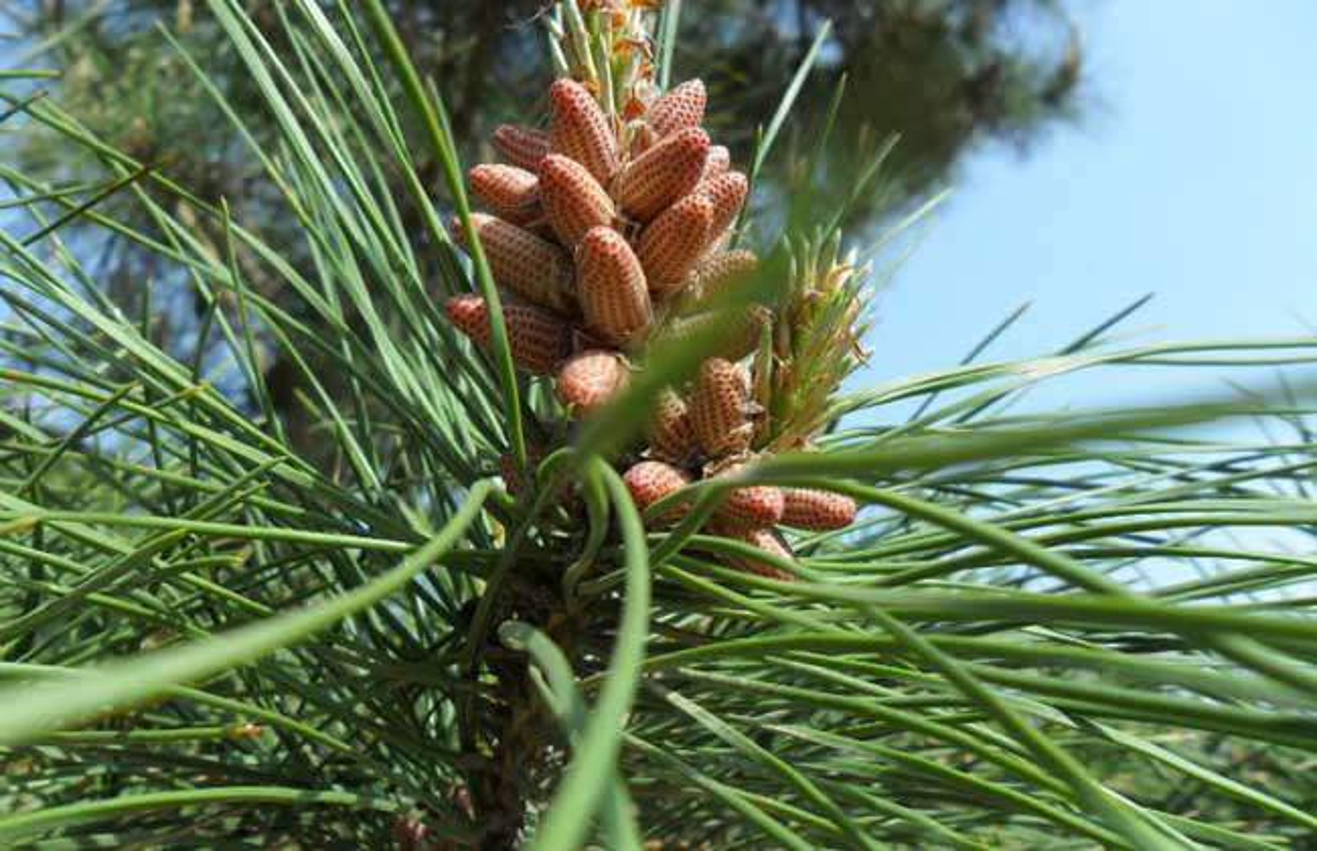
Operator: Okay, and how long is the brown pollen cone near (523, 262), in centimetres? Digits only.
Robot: 1.8
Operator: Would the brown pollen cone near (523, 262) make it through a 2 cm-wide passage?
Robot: yep
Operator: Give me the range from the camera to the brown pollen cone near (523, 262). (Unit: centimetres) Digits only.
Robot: 23.9
